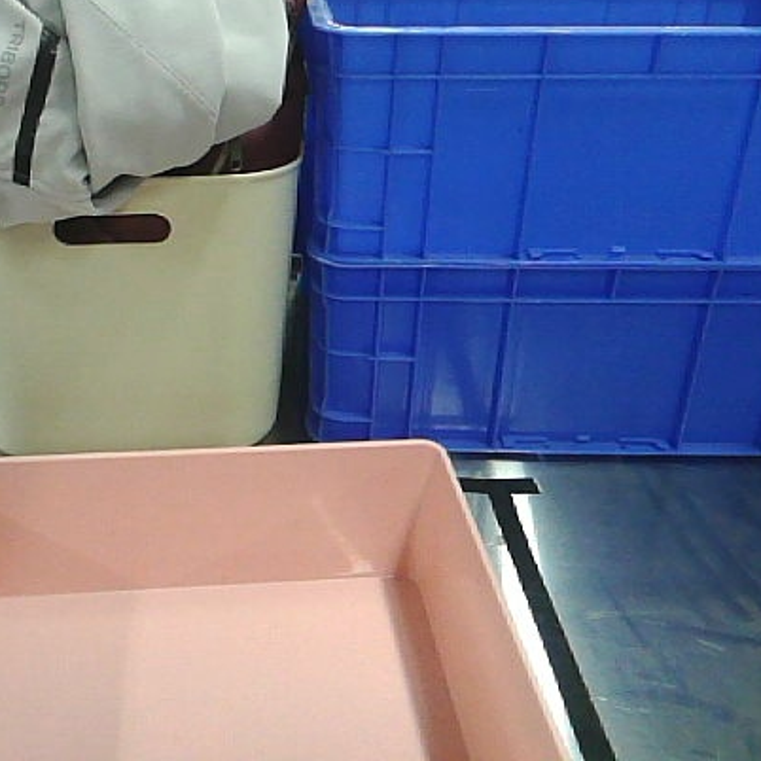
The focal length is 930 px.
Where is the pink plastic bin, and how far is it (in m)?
(283, 601), 0.586 m
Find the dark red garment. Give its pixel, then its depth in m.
(279, 144), 0.641 m
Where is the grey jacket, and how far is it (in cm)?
(91, 25), 48.4 cm
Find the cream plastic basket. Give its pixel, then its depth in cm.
(180, 343), 66.3 cm
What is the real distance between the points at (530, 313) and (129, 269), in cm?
28.7
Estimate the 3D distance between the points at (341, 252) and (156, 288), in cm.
13.1
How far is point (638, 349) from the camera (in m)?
0.686
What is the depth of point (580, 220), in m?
0.639
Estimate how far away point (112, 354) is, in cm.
66.1
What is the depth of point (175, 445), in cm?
70.0
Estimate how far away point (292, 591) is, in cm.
59.2
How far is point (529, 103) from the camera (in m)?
0.603
